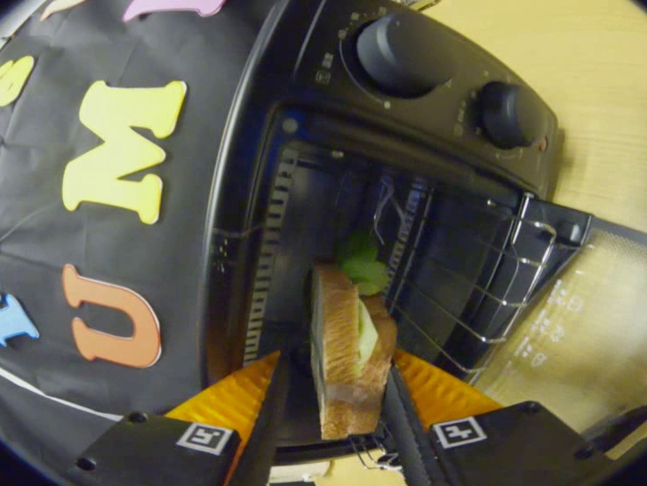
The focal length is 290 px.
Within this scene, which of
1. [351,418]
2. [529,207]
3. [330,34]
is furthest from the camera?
[529,207]

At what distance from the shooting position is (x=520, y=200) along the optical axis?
0.432ft

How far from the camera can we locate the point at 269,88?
73mm

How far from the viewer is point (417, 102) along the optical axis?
87 millimetres

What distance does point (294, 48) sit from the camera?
0.226 feet

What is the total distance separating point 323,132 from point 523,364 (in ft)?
0.649

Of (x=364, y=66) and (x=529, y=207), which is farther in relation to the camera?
(x=529, y=207)

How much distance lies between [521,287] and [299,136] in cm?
14.1

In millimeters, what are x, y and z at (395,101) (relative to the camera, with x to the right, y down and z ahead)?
(24, -55, 85)

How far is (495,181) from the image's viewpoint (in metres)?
0.117

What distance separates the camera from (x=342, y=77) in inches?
3.03

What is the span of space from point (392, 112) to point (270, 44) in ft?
0.159

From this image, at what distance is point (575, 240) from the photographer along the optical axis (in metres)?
0.101

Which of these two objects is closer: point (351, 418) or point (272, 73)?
point (272, 73)

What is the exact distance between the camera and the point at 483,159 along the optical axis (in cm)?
10.4

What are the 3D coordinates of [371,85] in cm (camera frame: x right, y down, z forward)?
(1.6, -6.0, 8.1)

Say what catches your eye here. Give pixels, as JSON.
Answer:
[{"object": "pale yellow wood-grain tabletop", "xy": [630, 106]}]

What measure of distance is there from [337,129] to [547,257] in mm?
127
